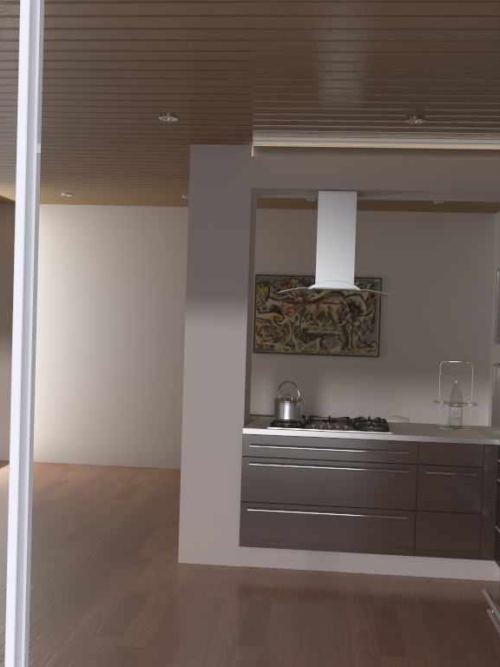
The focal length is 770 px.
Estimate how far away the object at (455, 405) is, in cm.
513.4
